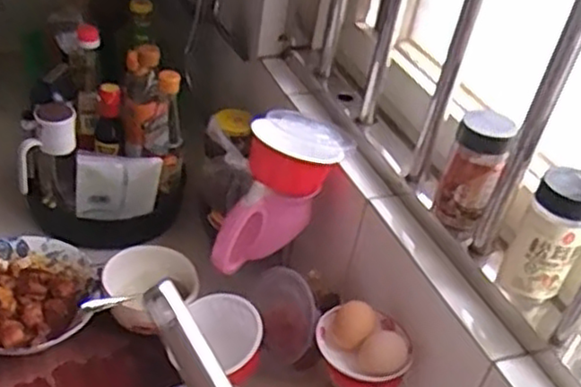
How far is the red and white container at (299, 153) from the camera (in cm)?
89.9
